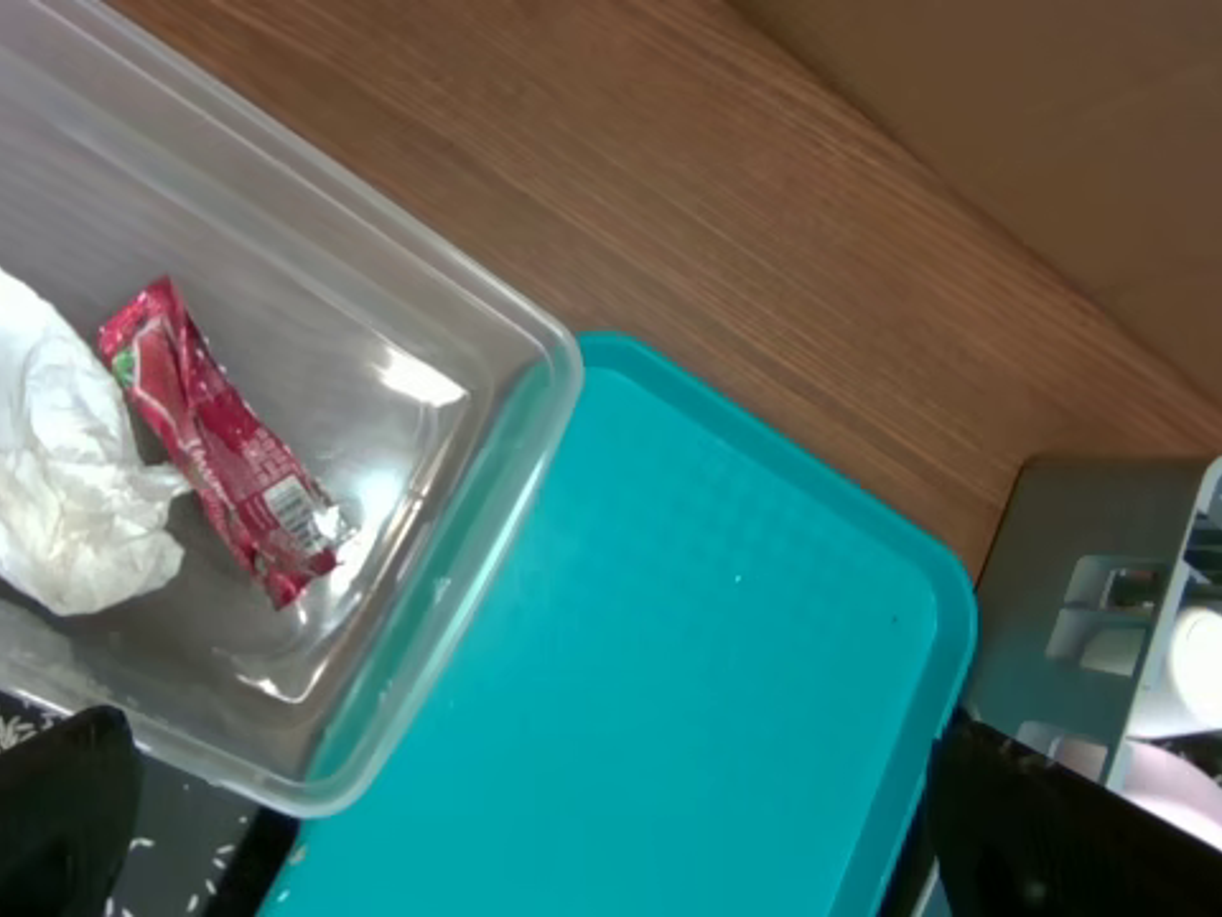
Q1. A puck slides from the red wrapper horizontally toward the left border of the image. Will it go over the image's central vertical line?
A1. no

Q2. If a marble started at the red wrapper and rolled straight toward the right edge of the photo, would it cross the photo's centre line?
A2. yes

